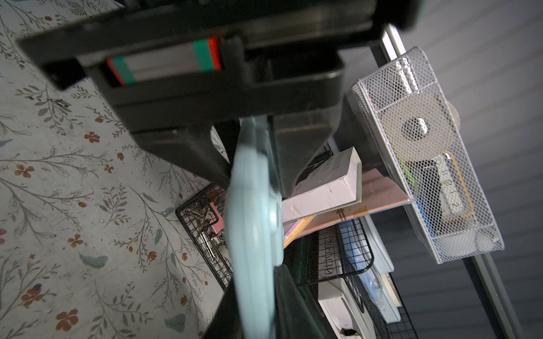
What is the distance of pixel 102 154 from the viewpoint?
0.263 metres

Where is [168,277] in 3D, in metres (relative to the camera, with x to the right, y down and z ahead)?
(-0.135, 0.149, 0.271)

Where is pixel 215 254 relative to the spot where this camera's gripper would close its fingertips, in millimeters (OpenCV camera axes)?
(-86, 100, 251)

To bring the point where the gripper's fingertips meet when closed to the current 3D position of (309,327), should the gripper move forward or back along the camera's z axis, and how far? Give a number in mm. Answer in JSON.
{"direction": "back", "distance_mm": 37}

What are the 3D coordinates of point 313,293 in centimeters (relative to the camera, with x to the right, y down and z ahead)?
(9.1, 21.3, 33.8)

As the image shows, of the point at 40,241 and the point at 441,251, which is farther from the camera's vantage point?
the point at 441,251

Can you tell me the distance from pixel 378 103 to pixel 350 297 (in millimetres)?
326

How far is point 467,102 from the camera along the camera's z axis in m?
0.427

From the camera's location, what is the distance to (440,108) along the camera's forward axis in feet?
1.101

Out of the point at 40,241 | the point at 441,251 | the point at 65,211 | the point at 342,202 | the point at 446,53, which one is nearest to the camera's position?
the point at 40,241

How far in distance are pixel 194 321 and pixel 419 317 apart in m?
0.643

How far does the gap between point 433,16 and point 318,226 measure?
49.7cm

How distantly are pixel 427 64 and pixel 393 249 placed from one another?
438 millimetres

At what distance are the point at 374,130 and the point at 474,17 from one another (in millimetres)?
303

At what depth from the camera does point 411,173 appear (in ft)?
1.210

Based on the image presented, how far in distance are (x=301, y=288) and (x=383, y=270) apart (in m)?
0.148

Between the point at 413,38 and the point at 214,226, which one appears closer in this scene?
the point at 214,226

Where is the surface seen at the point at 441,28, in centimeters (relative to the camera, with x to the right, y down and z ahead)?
(39.1, -27.9, 41.4)

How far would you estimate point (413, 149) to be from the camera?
0.361 m

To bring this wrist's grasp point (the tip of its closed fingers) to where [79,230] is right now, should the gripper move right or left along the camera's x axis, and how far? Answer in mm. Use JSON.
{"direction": "left", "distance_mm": 205}

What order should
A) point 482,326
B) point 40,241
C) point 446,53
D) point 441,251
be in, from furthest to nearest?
1. point 482,326
2. point 446,53
3. point 441,251
4. point 40,241

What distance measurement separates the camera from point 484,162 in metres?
0.444

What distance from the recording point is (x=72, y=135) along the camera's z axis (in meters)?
0.241

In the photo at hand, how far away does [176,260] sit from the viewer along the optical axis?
29.1 centimetres

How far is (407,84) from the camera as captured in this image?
0.345 meters

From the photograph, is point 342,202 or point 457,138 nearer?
point 342,202

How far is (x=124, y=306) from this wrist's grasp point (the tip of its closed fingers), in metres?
0.226
